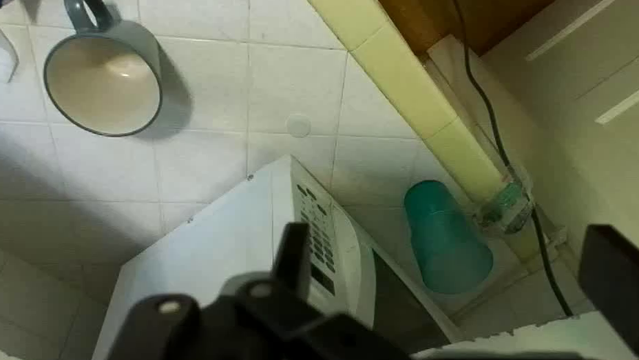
### Find out if the point at (217, 157) is farther than 100 centimeters from the camera
(Y/N)
N

### Can you measure the point at (308, 36) to the point at (217, 157) in centimetres?
18.5 centimeters

### What's the depth to the point at (438, 41) in centimetres?
118.6 centimeters

